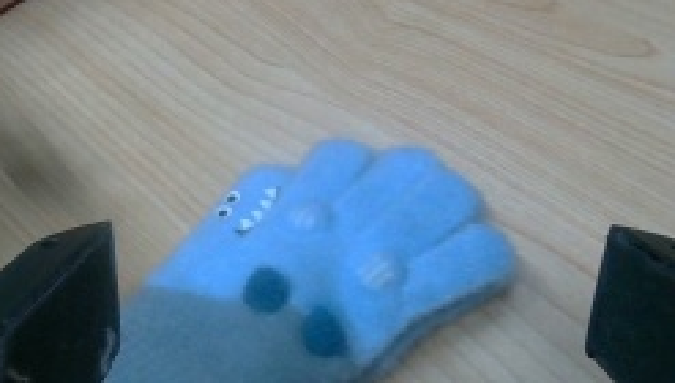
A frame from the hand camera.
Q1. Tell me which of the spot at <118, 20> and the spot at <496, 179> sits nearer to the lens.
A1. spot at <496, 179>

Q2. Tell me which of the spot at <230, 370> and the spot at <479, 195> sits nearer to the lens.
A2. spot at <230, 370>

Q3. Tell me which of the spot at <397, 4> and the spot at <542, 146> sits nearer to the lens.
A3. spot at <542, 146>

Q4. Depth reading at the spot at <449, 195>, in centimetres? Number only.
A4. 19.8

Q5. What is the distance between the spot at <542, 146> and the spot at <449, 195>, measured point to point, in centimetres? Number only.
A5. 4.3

